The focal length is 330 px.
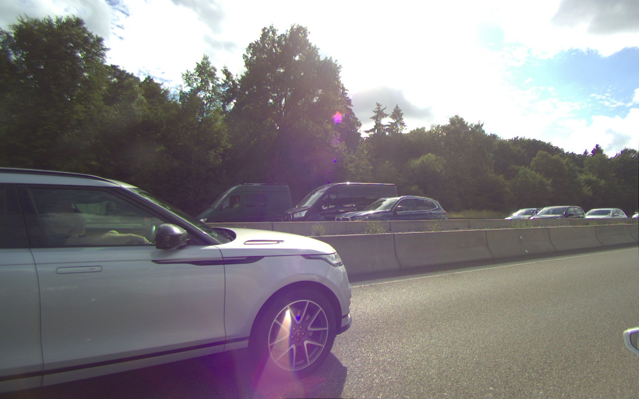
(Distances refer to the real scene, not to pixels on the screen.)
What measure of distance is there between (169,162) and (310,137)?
17.3 m

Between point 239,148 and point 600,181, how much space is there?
3350 inches

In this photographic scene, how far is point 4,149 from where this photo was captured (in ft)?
102

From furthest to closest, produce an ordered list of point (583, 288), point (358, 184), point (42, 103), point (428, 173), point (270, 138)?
point (428, 173) > point (358, 184) > point (270, 138) > point (42, 103) > point (583, 288)

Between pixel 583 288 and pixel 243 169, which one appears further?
pixel 243 169

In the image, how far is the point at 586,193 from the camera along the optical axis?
73373 millimetres

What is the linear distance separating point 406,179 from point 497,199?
2815 centimetres

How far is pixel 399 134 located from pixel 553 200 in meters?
34.3

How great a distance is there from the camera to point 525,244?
34.1ft

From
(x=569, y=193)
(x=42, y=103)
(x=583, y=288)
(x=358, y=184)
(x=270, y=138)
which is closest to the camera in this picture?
(x=583, y=288)

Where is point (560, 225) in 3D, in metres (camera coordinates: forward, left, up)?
(11.77, -8.58, -0.80)

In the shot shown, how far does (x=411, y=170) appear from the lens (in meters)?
63.8

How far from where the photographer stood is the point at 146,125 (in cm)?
4088

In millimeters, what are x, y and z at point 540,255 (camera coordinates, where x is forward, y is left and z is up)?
(9598, -6409, -1516)

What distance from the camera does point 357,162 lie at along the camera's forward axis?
58.3m

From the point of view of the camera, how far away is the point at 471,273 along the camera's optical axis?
6.85 metres

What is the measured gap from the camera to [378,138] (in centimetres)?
7241

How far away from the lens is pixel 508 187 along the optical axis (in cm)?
6407

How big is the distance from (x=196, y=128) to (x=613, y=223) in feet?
140

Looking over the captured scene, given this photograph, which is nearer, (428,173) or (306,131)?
(306,131)

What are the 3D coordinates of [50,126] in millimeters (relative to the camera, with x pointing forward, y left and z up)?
(35273, 29211, 7756)

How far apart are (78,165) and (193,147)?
42.6 feet

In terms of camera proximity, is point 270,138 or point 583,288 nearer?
point 583,288
